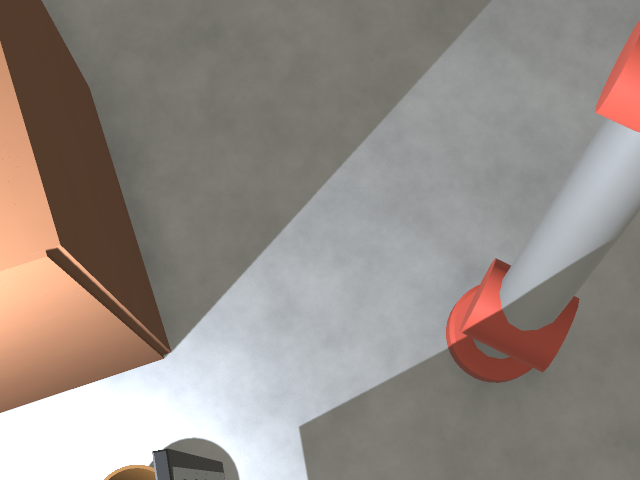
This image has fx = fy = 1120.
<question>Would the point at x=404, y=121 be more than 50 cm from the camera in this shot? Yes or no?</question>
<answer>yes</answer>
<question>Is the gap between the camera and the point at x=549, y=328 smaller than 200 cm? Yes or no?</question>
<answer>yes</answer>
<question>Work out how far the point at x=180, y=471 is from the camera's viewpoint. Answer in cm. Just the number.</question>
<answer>59.3</answer>
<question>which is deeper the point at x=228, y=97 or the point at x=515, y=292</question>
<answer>point at x=228, y=97</answer>
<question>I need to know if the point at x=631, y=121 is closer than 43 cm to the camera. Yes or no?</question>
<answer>no</answer>
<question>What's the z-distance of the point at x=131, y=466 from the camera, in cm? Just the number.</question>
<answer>94.7</answer>
